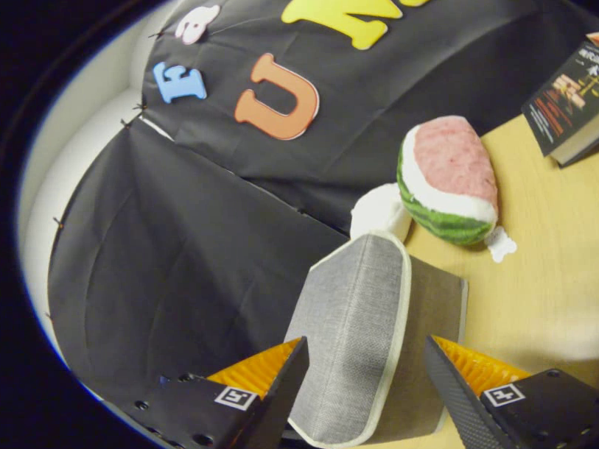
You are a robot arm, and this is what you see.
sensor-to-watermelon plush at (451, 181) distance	25 cm
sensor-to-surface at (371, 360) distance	16 cm
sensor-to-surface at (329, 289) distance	25 cm
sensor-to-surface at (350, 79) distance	53 cm
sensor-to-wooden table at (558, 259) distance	14 cm
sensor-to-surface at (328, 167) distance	84 cm
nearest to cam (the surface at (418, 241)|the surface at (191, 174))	the surface at (418, 241)
